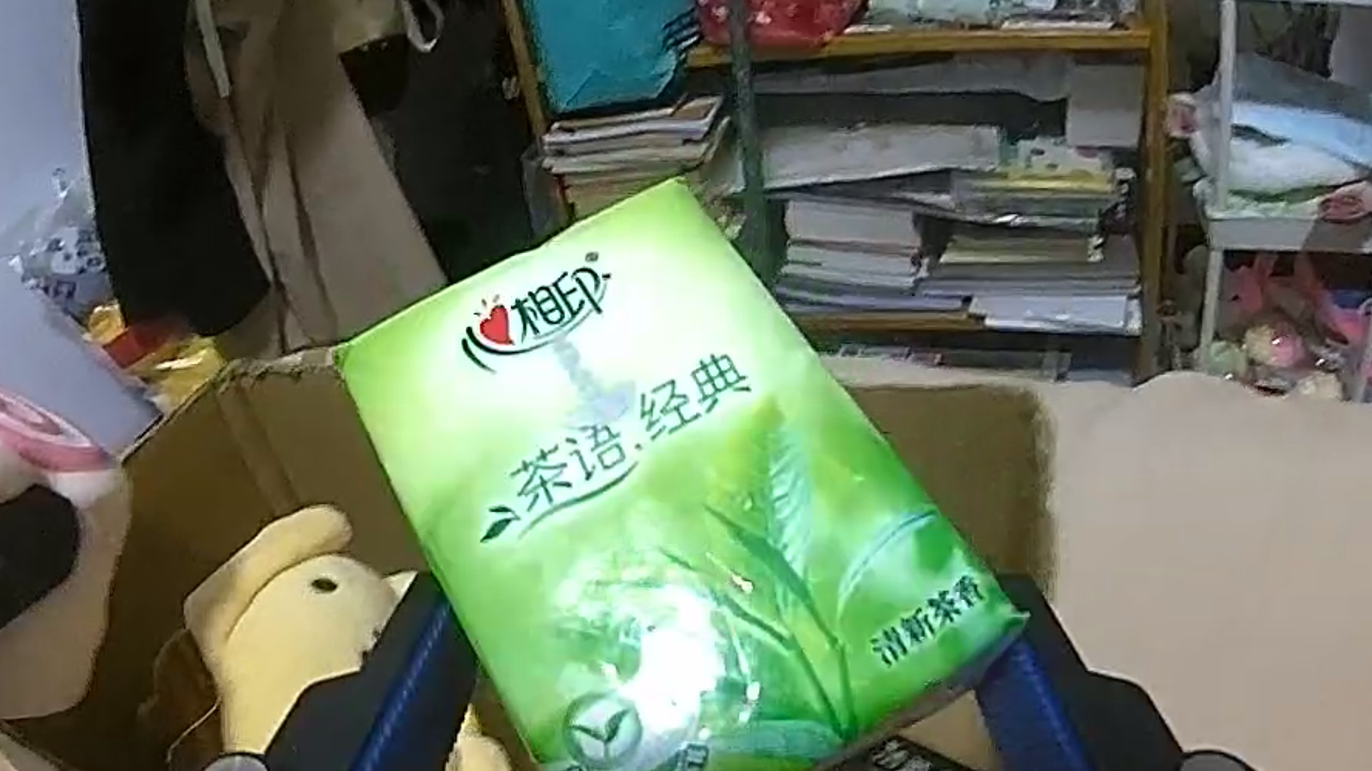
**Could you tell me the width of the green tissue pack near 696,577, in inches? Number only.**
2.0

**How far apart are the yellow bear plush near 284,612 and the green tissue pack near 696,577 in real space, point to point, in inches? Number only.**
5.7

